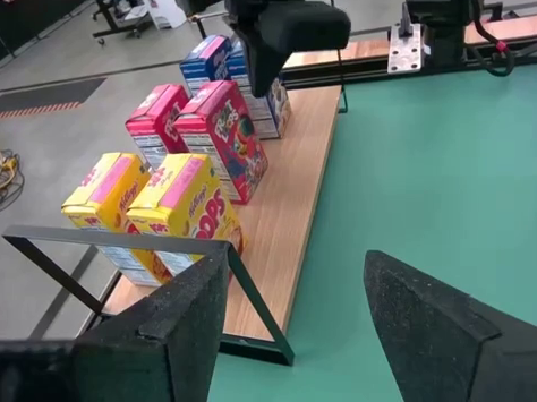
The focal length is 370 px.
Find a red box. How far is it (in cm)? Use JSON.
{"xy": [213, 125], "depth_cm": 36.1}
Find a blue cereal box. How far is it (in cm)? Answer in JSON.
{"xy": [204, 68], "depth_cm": 45.3}
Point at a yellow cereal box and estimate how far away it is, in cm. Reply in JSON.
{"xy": [97, 203], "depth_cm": 29.9}
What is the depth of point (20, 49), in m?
4.801
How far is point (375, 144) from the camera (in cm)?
50.3
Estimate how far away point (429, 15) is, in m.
0.507
